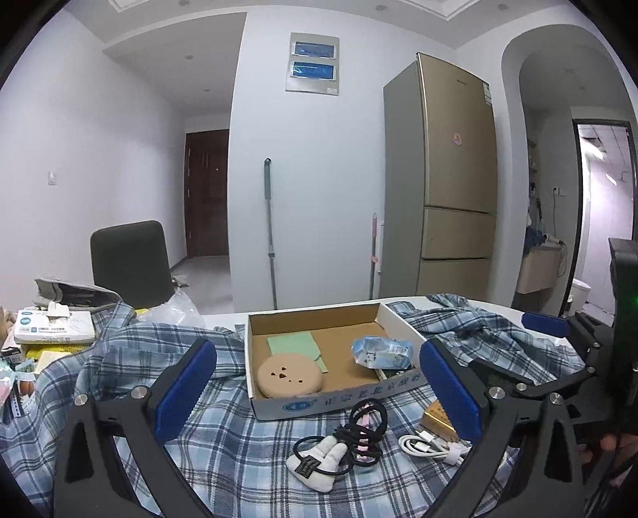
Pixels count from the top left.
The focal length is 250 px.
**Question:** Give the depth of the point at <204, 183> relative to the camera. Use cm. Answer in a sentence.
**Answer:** The z-distance from the camera to the point at <204, 183> is 351.7 cm.

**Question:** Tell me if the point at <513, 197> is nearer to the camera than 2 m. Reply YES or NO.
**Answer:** YES.

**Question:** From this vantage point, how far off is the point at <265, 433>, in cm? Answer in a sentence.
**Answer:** From the lens, the point at <265, 433> is about 20.9 cm away.

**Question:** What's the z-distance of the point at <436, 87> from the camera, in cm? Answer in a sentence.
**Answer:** The camera sees the point at <436, 87> at a depth of 84.0 cm.

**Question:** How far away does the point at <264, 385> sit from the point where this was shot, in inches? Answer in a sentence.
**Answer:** The camera sees the point at <264, 385> at a depth of 10.3 in.

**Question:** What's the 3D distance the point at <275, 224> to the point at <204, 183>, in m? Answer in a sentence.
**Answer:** In the real scene, the point at <275, 224> and the point at <204, 183> are separated by 2.900 m, point to point.

